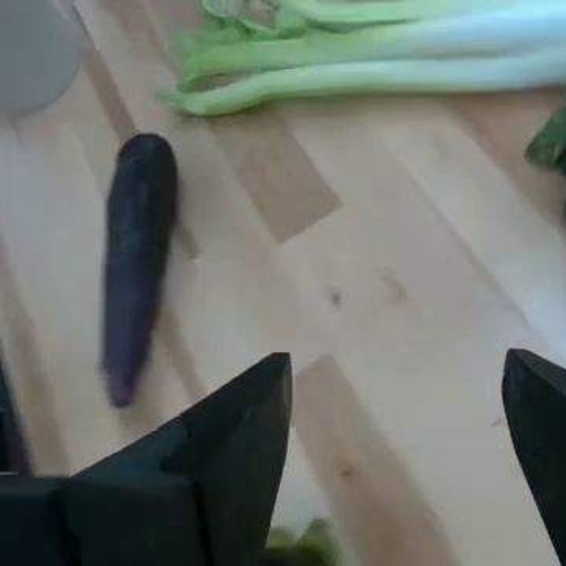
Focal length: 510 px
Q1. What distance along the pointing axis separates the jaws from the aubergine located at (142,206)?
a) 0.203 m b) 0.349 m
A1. a) 0.203 m

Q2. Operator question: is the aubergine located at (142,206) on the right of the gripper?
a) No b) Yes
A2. a) No

